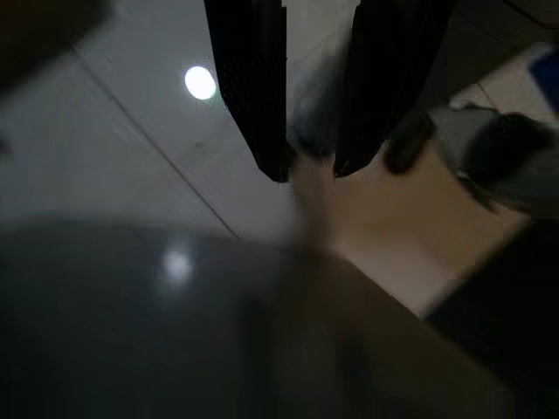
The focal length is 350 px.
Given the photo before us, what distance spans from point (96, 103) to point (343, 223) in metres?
0.500

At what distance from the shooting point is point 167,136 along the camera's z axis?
0.636 meters

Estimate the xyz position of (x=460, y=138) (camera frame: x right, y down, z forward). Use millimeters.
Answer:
(187, -69, 365)

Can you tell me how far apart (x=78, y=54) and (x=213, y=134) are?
0.266 m

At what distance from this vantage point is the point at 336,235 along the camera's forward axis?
0.686 metres

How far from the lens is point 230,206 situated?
2.169 ft

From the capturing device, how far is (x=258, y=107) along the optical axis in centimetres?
7.7

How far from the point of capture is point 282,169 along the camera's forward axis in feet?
0.338

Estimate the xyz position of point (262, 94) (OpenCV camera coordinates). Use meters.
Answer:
(-0.004, -0.023, 0.075)

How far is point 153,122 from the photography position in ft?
2.067

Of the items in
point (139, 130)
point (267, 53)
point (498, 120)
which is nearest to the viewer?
point (267, 53)

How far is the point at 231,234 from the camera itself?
2.187 ft

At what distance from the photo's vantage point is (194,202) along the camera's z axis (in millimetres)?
653

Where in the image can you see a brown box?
(393, 236)

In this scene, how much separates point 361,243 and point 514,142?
406 mm

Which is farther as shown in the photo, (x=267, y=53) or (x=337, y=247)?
(x=337, y=247)

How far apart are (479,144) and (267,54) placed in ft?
1.129

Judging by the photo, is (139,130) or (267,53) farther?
(139,130)
